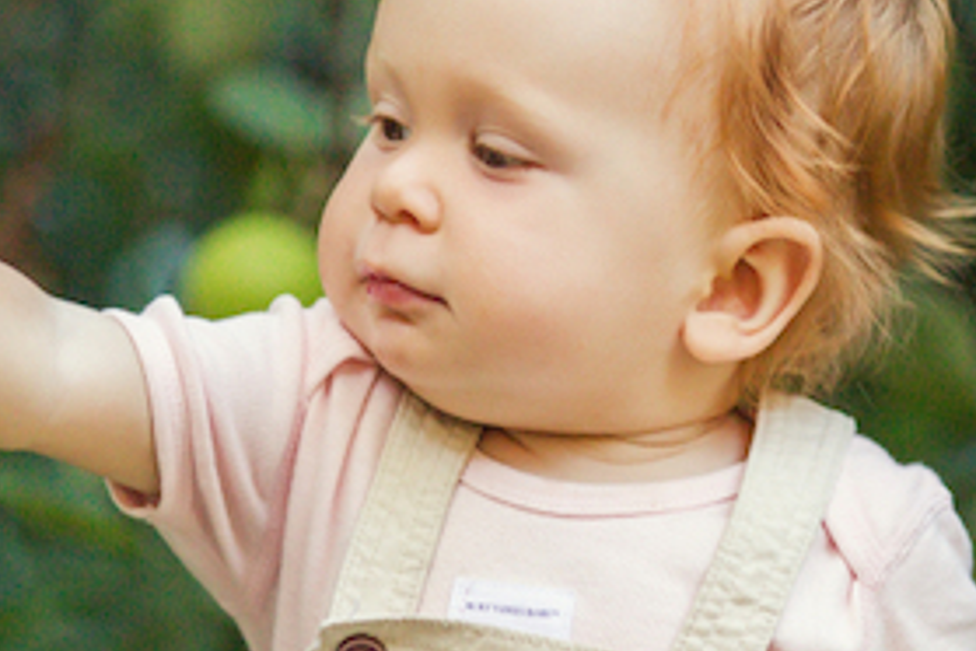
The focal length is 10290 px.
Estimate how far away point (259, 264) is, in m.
3.547
